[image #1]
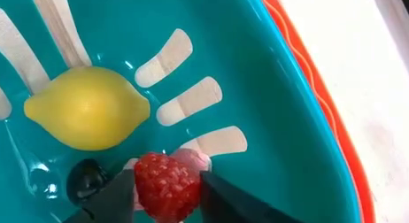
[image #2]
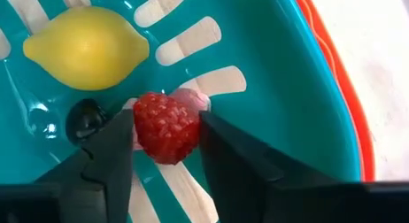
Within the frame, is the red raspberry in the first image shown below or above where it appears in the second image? Below.
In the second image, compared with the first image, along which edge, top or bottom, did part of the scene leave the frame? Top.
